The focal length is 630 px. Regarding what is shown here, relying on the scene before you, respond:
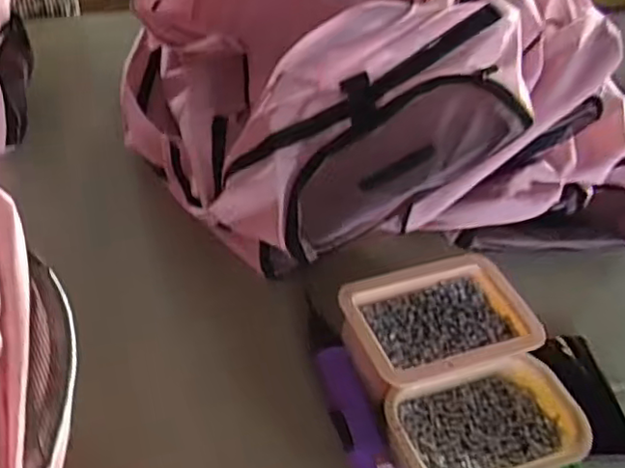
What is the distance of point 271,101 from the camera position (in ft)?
2.400

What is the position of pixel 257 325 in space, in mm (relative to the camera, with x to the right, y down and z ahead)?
(-71, 116, 782)

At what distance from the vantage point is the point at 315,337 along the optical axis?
2.556 feet

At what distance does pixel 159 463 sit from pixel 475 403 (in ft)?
1.222

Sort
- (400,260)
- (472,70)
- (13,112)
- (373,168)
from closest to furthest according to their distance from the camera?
(472,70)
(373,168)
(13,112)
(400,260)

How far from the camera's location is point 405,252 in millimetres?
1005

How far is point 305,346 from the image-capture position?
2.522ft

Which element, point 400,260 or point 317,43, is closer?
point 317,43

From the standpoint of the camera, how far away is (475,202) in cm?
93.0

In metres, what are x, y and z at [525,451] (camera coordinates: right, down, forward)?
(0.219, 0.232, 0.707)

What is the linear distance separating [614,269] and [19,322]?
3.479ft

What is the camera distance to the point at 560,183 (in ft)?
3.054

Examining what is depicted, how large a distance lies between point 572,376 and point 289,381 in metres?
0.377

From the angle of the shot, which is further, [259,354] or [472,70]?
[259,354]

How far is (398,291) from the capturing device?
31.58 inches

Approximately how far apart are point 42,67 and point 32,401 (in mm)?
1178

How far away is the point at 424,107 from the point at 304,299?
26.5cm

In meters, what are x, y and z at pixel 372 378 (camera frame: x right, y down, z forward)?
(0.062, 0.160, 0.703)

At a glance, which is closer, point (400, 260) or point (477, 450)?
point (477, 450)

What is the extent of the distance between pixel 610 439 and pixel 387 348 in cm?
31.1

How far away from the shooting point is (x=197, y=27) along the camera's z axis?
106.7 cm

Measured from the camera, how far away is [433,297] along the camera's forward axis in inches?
31.42

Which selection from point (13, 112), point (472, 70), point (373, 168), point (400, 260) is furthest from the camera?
point (400, 260)
